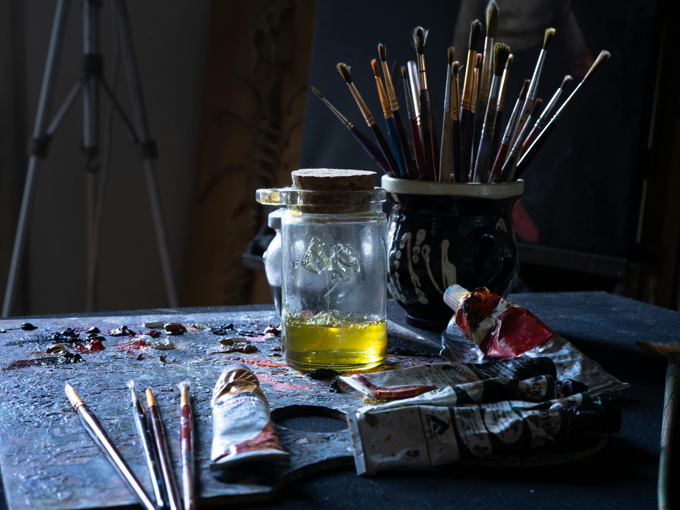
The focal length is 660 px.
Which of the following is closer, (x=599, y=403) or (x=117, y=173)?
(x=599, y=403)

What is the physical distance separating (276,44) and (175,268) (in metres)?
0.83

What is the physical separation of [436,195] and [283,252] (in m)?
0.20

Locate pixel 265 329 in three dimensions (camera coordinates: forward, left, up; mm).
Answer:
(750, 84, -85)

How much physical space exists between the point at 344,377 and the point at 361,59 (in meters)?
1.28

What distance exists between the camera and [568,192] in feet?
4.46

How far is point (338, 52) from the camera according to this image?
5.64 ft

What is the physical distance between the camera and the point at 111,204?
2105 mm

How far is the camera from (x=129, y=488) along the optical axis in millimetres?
375

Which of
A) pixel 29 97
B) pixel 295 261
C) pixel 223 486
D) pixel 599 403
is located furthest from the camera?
pixel 29 97

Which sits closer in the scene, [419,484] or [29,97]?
[419,484]

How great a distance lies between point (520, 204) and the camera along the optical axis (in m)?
1.43

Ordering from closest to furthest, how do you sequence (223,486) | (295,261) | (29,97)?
(223,486), (295,261), (29,97)

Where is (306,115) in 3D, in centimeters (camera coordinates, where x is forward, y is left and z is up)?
(182, 9, 38)

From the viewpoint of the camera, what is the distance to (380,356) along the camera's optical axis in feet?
2.07

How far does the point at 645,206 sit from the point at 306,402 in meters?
1.04

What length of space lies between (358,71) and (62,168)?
0.95m

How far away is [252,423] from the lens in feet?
1.42

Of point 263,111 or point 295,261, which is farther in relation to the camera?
point 263,111

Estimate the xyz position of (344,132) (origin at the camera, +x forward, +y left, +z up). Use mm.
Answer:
(1735, -12, 321)

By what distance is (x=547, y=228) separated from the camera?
139 cm

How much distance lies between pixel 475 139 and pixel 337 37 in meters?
1.05

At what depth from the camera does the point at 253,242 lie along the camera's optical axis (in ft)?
5.74
